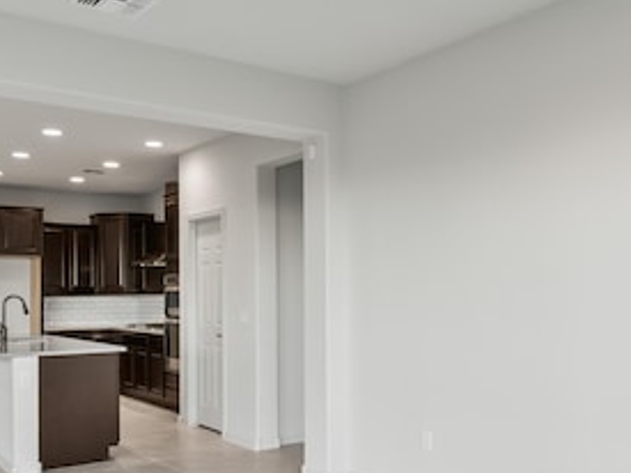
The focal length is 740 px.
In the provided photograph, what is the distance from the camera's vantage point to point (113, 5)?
3.85 metres

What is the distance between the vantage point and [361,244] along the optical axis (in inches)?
200

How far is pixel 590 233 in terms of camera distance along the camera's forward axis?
11.6 ft

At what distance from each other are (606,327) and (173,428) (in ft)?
16.0

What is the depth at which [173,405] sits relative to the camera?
801 centimetres

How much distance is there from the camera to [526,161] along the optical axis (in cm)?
391

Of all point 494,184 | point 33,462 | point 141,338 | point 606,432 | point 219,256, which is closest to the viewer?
point 606,432

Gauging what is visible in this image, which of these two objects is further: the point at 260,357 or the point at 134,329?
the point at 134,329

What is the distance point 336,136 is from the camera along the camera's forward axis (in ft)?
17.2

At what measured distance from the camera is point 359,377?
504 centimetres

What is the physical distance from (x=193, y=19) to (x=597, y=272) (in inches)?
95.7

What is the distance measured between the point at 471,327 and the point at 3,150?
520 centimetres

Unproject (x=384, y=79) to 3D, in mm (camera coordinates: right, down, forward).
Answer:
(459, -1014, 4940)

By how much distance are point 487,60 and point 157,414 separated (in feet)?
17.9

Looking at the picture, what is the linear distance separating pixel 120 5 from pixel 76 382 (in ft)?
10.0

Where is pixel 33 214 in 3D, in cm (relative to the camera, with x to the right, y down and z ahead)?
(-348, -25, 949)

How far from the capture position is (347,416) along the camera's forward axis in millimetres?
5111

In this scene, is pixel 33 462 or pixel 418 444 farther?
pixel 33 462

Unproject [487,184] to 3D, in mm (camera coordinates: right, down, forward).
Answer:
(963, -281, 4130)

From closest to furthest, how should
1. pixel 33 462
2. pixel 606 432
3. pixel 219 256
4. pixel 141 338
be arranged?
pixel 606 432 → pixel 33 462 → pixel 219 256 → pixel 141 338

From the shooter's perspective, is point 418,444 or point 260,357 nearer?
point 418,444

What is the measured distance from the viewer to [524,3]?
12.5ft

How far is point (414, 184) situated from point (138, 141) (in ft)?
10.5
